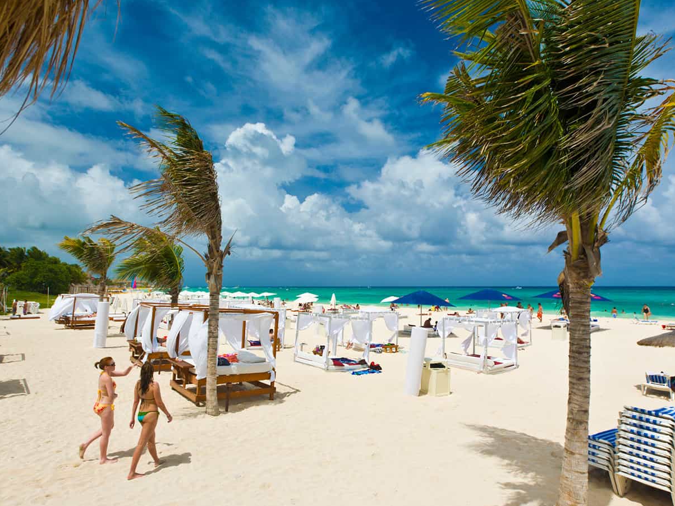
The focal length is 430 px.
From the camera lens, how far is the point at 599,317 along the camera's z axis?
39.7 meters

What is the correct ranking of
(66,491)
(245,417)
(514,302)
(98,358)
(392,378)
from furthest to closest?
(514,302), (98,358), (392,378), (245,417), (66,491)

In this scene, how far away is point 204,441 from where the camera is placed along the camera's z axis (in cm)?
687

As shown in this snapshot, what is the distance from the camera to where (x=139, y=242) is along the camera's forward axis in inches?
287

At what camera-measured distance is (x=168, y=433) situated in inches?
283

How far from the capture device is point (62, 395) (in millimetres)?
9474

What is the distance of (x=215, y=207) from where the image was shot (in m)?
8.08

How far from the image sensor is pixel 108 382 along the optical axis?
5905 mm

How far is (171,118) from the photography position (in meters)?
7.81

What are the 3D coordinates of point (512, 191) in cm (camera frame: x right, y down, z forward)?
(179, -63, 435)

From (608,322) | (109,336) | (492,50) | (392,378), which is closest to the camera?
(492,50)

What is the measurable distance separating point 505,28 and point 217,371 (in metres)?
7.98

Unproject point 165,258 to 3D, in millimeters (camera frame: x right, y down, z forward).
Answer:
(-7807, 291, 19659)

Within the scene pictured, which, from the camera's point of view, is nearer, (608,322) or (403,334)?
(403,334)

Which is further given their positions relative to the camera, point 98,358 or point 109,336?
point 109,336

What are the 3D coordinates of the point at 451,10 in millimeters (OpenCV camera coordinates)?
(1042, -2209, 3916)

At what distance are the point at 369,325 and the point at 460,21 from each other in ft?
38.6

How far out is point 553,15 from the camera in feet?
13.0

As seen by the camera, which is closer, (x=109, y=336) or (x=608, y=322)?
(x=109, y=336)

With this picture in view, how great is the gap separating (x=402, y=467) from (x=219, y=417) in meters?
3.88

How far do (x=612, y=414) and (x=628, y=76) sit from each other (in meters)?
7.41

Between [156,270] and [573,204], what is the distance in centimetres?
1934

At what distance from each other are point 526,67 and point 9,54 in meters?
3.85
